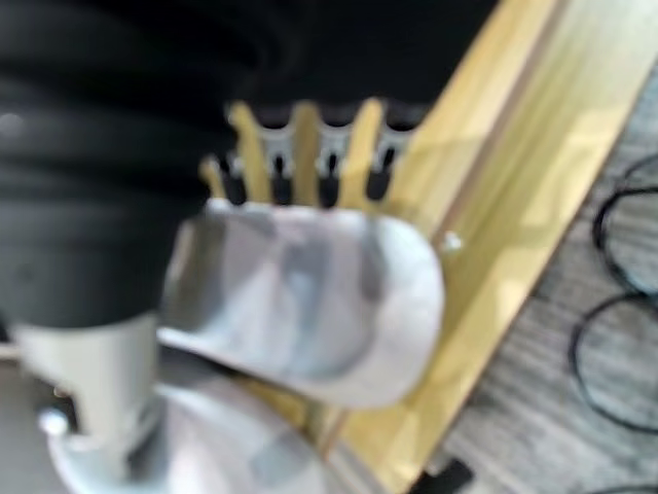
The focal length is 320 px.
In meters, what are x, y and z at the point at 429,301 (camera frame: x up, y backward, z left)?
(-0.014, -0.119, -0.042)

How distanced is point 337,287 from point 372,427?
0.27 m

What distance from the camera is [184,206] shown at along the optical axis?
0.216ft

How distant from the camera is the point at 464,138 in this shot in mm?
139

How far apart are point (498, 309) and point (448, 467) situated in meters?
0.19

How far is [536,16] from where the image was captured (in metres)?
0.13

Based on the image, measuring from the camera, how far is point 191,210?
0.07m

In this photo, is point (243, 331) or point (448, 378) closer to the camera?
point (243, 331)

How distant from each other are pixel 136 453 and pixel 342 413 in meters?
0.10

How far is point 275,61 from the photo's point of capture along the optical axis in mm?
62

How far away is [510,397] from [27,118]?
1.388ft

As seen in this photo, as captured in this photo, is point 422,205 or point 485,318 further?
point 485,318

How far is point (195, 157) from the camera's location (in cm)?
6.2

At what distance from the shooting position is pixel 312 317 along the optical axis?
5.08 inches

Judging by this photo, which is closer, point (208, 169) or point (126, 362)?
point (126, 362)

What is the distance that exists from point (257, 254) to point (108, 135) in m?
0.09

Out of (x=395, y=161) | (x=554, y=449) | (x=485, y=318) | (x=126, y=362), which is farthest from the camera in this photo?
(x=554, y=449)

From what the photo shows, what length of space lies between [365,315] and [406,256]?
0.090 ft

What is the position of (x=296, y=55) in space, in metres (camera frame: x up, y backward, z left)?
(0.040, -0.062, 0.003)

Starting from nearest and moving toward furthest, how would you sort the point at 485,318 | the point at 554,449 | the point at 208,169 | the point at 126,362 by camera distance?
the point at 126,362 < the point at 208,169 < the point at 485,318 < the point at 554,449

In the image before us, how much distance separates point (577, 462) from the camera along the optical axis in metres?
0.30

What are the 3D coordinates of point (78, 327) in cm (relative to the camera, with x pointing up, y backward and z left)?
(-1.5, -7.2, 5.2)

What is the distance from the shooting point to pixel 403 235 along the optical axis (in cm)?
12.6
